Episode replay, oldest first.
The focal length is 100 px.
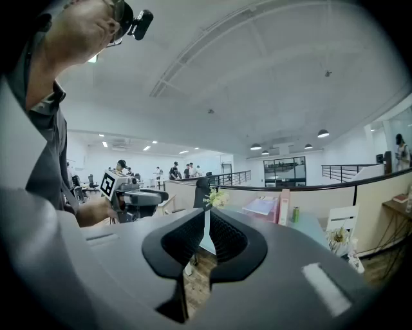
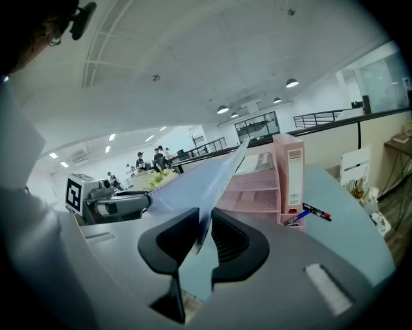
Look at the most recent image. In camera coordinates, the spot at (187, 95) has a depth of 3.32 meters.
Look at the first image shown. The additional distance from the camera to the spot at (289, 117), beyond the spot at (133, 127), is 1.39 meters.
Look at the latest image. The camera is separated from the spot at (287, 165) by 0.23 meters.
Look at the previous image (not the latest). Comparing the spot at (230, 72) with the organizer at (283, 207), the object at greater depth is the spot at (230, 72).
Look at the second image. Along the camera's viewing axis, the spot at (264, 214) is 0.24 meters out.
